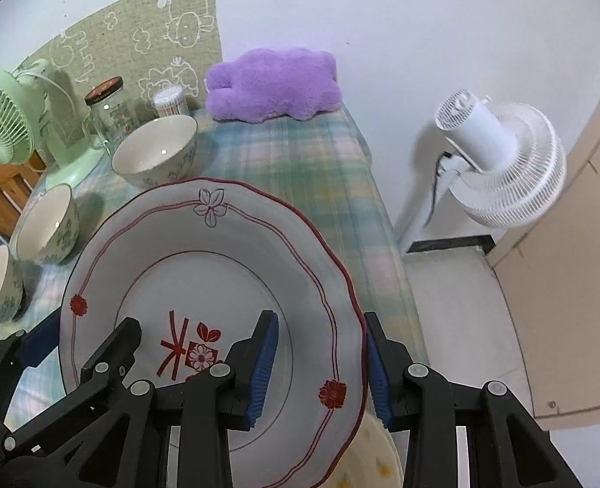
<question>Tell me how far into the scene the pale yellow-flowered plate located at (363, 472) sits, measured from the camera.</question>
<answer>141 millimetres</answer>
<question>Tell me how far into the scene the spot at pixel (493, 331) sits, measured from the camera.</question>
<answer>890 millimetres</answer>
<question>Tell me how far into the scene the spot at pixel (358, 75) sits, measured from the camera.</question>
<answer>447 millimetres</answer>
